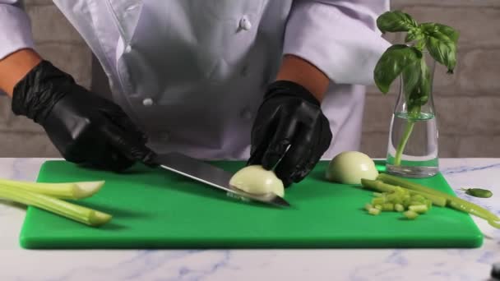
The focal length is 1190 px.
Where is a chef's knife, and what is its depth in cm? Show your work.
Pixel: (212, 177)
Edge pixels: (158, 155), (288, 206)
Span in pixels = √((288 − 158)² + (206 − 155)²) = 140 px
Real span ≈ 17.6 cm
Depth = focal length × real span / span in pixels = 1190 × 17.6 / 140 = 149.6 cm
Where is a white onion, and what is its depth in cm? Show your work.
Pixel: (257, 181)
Edge pixels: (233, 176), (284, 187)
Span in pixels = √((284 − 233)² + (187 − 176)²) = 52 px
Real span ≈ 6.2 cm
Depth = focal length × real span / span in pixels = 1190 × 6.2 / 52 = 141.9 cm
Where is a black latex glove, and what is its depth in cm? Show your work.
Pixel: (80, 120)
Edge pixels: (20, 80), (152, 164)
Span in pixels = √((152 − 20)² + (164 − 80)²) = 156 px
Real span ≈ 20.3 cm
Depth = focal length × real span / span in pixels = 1190 × 20.3 / 156 = 154.9 cm
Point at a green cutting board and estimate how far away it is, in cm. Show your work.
Pixel: (237, 220)
Edge pixels: (30, 207), (480, 233)
Span in pixels = √((480 − 30)² + (233 − 207)²) = 451 px
Real span ≈ 51.3 cm
Depth = focal length × real span / span in pixels = 1190 × 51.3 / 451 = 135.4 cm
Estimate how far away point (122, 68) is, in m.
1.65
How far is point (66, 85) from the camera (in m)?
1.60
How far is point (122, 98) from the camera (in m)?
1.73
